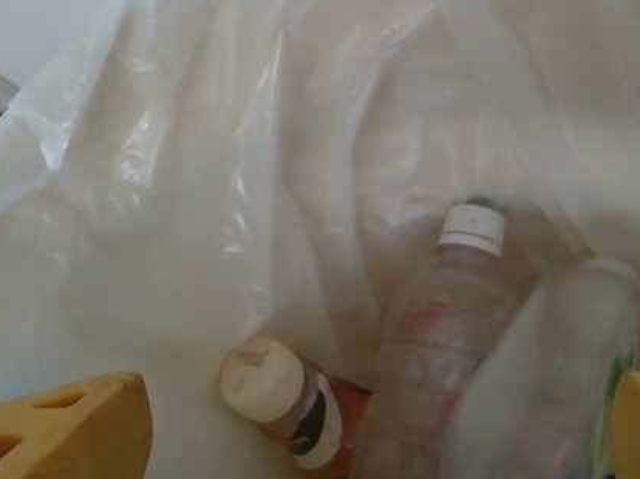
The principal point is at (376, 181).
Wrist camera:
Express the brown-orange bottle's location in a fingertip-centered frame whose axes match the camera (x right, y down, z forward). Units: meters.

(-0.031, 0.064, 0.167)

